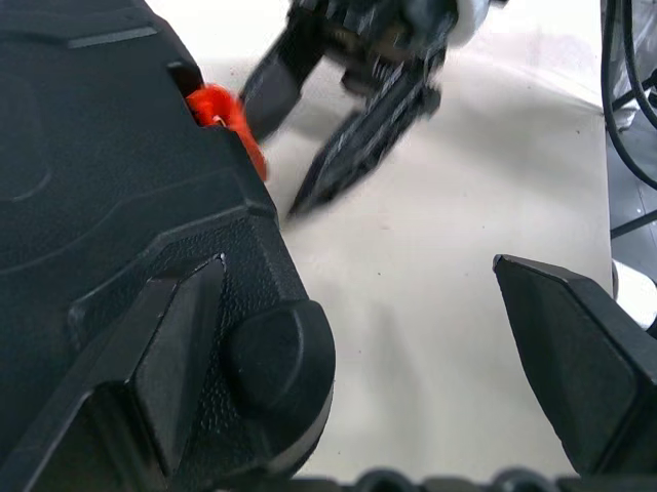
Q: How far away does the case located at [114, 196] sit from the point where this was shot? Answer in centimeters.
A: 11.6
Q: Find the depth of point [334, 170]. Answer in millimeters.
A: 159
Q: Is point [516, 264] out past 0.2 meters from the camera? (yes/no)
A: no
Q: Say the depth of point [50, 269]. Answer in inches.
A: 4.0
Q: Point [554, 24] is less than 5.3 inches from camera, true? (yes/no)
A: no
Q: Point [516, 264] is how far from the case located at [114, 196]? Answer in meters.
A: 0.109
